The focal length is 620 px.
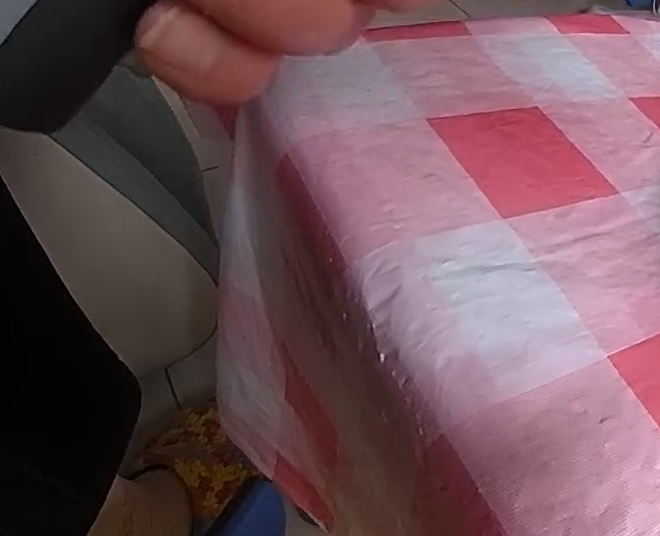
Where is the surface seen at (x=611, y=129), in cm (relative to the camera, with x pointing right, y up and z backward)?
(11.6, 6.1, -23.6)

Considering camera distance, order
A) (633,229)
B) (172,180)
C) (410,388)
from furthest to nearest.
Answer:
1. (172,180)
2. (633,229)
3. (410,388)

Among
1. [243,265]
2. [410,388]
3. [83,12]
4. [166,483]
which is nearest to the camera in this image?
[83,12]

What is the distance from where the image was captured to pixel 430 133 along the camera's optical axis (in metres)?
0.22

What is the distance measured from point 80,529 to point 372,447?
0.760 ft

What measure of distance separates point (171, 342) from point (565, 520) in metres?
0.48

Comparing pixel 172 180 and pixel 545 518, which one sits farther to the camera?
pixel 172 180

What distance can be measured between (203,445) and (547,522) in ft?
1.36

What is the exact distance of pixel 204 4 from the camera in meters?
0.08

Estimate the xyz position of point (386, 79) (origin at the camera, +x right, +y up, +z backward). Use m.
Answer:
(0.020, 0.076, -0.239)

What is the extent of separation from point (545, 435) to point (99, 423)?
0.28 meters

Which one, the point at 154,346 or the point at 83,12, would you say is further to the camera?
the point at 154,346

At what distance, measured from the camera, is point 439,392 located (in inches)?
5.87

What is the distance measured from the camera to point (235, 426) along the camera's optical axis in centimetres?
39.5

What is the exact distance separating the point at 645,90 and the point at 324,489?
0.917 ft

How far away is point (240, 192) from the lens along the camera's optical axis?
27.3 cm

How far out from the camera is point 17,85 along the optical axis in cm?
8.0

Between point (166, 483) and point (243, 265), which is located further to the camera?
point (166, 483)

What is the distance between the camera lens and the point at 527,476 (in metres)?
0.13

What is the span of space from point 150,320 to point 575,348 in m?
0.44

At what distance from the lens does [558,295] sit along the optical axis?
0.17m

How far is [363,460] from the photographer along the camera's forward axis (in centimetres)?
22.1

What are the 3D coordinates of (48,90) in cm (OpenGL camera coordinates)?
(-4.4, 2.6, -8.3)
